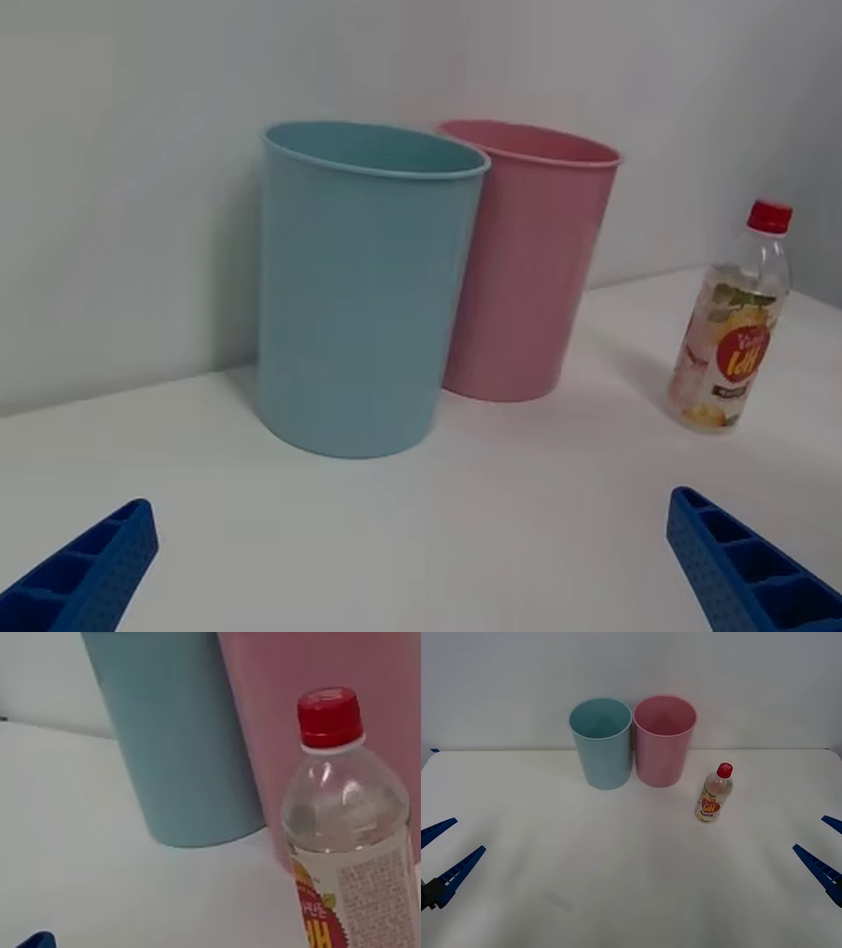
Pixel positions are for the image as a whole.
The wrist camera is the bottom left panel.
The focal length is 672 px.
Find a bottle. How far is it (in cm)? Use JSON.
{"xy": [353, 887], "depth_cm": 33.7}
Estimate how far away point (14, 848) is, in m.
0.694
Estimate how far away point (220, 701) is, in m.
0.570
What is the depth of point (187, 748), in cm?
58.1
